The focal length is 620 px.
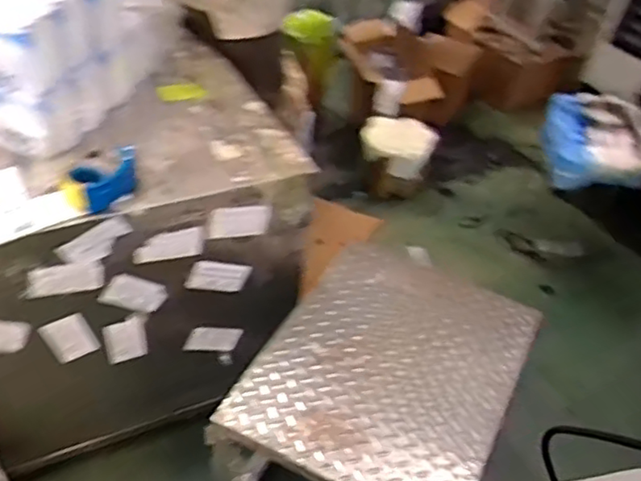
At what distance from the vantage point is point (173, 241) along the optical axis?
128.5 cm

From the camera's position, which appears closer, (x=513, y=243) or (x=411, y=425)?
(x=411, y=425)

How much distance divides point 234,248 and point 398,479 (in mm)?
604

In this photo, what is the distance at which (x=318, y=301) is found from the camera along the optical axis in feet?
4.86

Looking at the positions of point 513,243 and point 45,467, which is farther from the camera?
point 513,243

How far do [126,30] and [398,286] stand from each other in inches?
33.90

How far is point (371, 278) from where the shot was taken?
156.4 centimetres

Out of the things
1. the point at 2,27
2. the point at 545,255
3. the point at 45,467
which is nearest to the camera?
the point at 2,27

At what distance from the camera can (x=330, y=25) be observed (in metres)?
2.77

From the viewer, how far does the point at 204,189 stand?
1220 mm

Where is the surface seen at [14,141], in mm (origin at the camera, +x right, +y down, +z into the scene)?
(-620, -195, 1258)

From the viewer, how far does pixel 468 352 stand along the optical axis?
1.46 meters

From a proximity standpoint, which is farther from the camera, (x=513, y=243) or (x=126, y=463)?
(x=513, y=243)

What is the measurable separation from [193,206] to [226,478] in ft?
2.04

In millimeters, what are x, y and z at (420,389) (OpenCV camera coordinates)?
(216, 327, 1326)

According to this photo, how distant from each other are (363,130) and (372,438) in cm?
170.5

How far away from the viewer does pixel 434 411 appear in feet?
4.22

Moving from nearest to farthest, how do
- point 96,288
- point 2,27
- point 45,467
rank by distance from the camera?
point 2,27
point 96,288
point 45,467

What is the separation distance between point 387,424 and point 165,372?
32.66 inches

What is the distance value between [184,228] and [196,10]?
72.0 cm

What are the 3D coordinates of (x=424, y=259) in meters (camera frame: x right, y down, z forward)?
(0.403, 0.086, 2.462)

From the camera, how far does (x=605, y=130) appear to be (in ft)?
7.77

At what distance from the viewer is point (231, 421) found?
3.906ft
